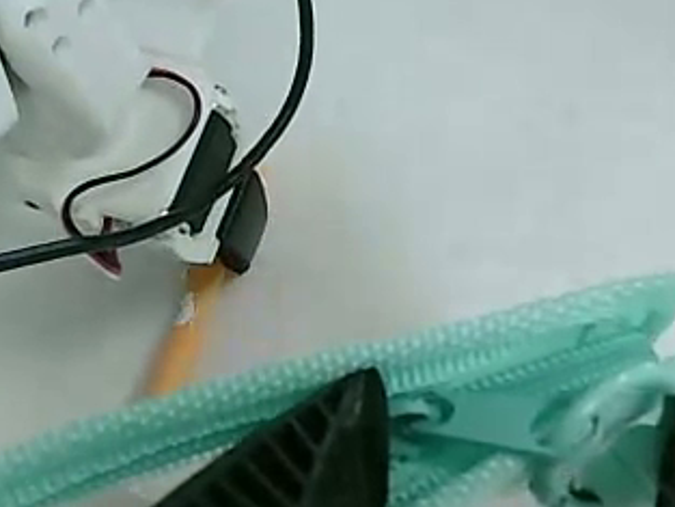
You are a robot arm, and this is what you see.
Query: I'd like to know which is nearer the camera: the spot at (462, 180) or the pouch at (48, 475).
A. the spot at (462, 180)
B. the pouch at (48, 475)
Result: B
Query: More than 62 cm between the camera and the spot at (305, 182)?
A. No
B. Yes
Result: A
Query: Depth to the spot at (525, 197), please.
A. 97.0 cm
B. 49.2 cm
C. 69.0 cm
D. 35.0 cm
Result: D
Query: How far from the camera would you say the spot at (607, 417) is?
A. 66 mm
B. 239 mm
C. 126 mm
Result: C
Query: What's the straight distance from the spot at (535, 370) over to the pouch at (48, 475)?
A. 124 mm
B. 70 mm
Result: B
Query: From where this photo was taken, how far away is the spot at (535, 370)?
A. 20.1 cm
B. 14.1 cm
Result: B
